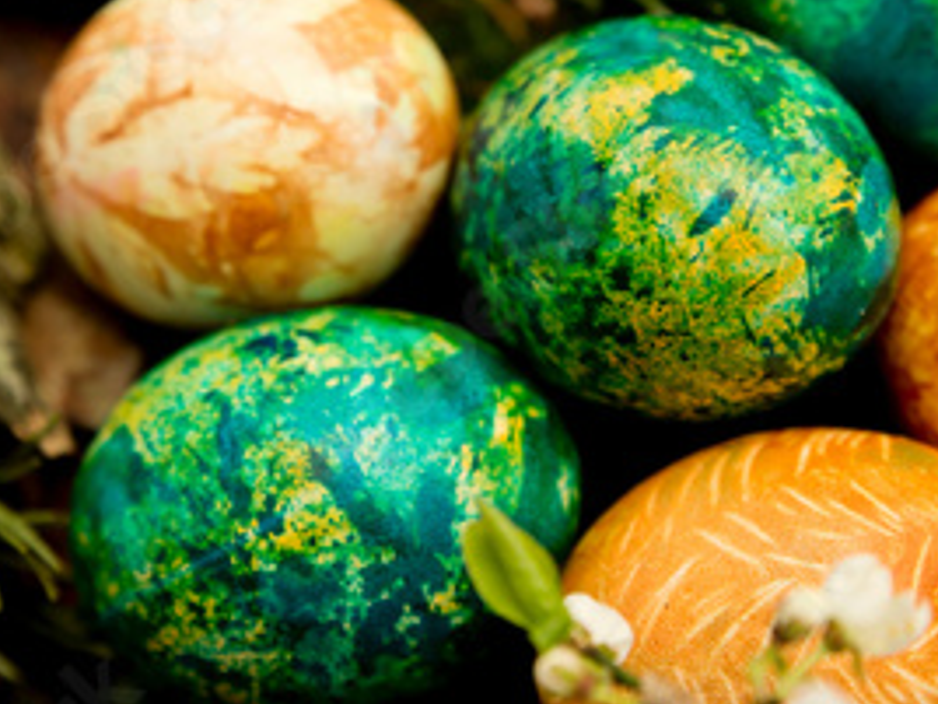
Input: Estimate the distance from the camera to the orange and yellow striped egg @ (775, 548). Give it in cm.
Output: About 17.9cm.
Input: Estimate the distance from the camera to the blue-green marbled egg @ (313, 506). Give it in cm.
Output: About 18.3cm.
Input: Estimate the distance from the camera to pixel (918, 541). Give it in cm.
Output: About 17.8cm.
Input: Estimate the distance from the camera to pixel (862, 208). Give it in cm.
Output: About 18.4cm.
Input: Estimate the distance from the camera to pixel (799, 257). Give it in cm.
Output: About 18.0cm.
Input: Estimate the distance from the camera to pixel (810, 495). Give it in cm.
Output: About 18.2cm.
